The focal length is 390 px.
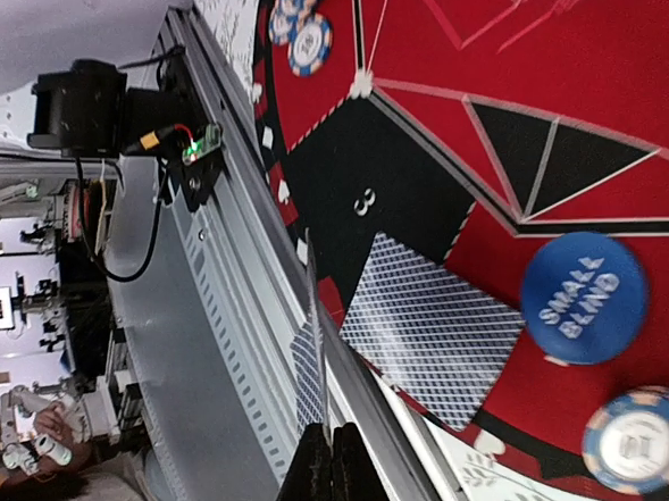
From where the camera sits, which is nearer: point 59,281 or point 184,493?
point 184,493

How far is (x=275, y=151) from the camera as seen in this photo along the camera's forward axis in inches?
9.80

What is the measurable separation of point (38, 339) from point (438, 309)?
3.878m

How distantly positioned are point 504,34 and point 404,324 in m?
0.138

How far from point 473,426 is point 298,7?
0.255 m

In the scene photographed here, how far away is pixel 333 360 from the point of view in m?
0.228

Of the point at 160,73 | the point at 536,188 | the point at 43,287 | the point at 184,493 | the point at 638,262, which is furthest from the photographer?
the point at 43,287

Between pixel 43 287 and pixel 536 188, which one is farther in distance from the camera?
pixel 43 287

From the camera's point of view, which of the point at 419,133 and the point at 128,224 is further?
the point at 128,224

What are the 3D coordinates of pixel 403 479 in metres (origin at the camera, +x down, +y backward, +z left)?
(0.131, -0.192, -0.040)

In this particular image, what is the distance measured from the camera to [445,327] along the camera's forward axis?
16.4 centimetres

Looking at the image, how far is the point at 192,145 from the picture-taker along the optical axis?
0.320 metres

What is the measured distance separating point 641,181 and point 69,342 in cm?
349.8

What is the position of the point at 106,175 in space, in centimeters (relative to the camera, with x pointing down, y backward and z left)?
(-13.2, -60.0, 40.7)

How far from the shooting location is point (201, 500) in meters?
0.430

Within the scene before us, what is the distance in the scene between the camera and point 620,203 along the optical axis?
0.108 metres

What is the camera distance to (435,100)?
0.529ft

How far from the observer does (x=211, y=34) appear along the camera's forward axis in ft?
1.117

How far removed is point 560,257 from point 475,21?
106mm

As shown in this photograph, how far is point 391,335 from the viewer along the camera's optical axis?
185 millimetres

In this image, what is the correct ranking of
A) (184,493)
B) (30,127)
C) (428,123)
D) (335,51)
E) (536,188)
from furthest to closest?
(184,493)
(30,127)
(335,51)
(428,123)
(536,188)

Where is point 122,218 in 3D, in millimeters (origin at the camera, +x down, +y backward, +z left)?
(-53, -596, 365)

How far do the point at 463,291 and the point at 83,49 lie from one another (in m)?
0.566
